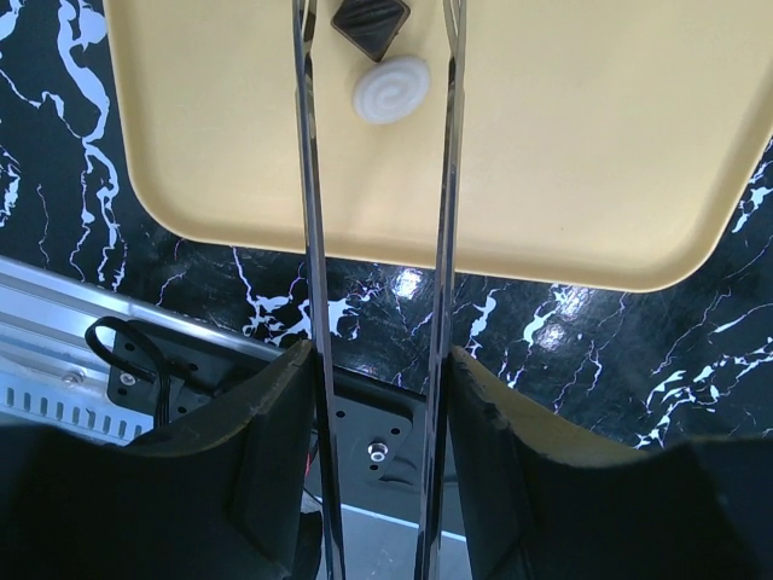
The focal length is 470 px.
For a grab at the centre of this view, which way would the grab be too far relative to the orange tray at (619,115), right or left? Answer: left
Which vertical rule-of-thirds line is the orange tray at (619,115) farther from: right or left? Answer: left
